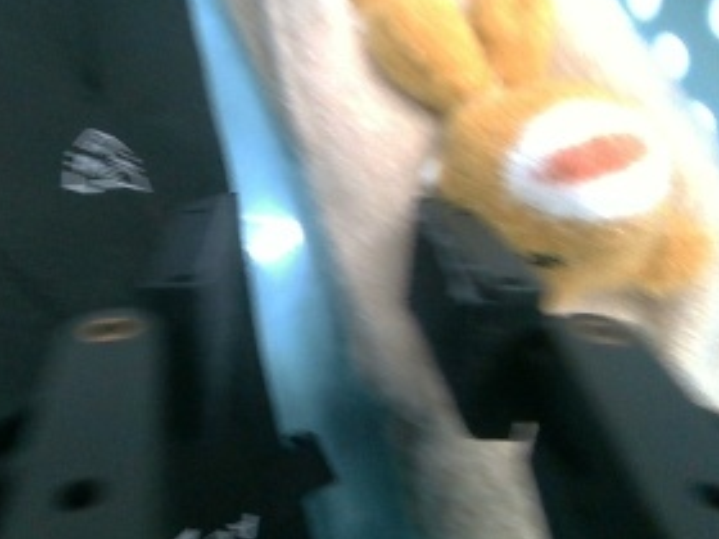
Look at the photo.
nearer of the spot at pixel column 697, row 129 and the spot at pixel column 142, row 329	the spot at pixel column 142, row 329
camera depth of the spot at pixel column 450, row 60	10.8 cm
the spot at pixel column 276, row 191 or the spot at pixel column 52, row 229 in front	the spot at pixel column 52, row 229
depth of the spot at pixel column 163, row 186	11.4 cm
depth to the spot at pixel column 630, row 260	8.8 cm
